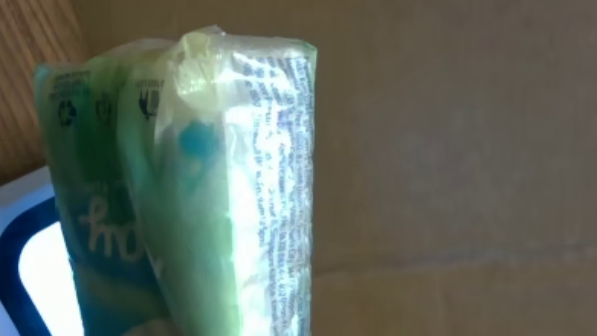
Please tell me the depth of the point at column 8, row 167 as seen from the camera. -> 0.186 m.
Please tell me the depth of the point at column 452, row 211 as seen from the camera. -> 0.211 m.
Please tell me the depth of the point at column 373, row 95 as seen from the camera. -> 0.214 m.
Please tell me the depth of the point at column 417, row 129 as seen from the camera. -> 0.210 m.
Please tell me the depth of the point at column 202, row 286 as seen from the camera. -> 0.074 m.
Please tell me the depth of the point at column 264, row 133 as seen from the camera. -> 0.078 m.
